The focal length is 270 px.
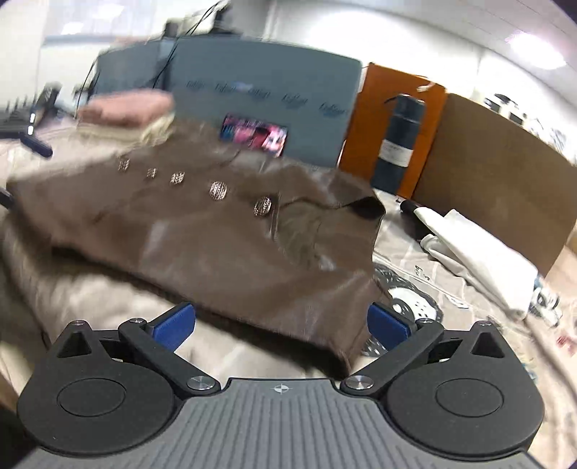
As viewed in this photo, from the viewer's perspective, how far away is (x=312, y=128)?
1.831 ft

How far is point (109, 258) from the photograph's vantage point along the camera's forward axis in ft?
0.611

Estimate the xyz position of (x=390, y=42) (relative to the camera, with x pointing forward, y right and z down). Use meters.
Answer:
(2.801, 1.569, -2.848)

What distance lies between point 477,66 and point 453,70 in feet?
1.335

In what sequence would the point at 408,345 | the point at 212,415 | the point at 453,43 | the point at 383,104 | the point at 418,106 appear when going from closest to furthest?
1. the point at 212,415
2. the point at 408,345
3. the point at 418,106
4. the point at 383,104
5. the point at 453,43

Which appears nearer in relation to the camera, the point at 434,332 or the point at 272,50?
the point at 434,332

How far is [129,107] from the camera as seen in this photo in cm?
47.3

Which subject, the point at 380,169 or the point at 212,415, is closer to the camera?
the point at 212,415

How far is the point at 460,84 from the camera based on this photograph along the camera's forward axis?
8.383ft

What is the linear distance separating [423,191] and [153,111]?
634 millimetres

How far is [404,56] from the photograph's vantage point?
2.797 metres

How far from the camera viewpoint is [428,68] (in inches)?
106.12

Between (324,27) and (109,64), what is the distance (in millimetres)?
3819

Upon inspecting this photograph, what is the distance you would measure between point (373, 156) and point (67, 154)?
665 mm

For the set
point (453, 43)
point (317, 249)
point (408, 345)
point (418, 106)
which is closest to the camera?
point (408, 345)

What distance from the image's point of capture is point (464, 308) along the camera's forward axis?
238 millimetres

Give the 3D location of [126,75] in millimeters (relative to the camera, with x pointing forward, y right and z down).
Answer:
(662, -515, -556)

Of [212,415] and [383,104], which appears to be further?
[383,104]

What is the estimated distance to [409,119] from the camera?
0.438m

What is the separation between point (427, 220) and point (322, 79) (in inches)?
14.77

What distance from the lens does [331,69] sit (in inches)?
19.06

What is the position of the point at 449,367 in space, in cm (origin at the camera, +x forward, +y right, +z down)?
(5.5, 4.5, 3.3)

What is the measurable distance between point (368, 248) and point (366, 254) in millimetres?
12
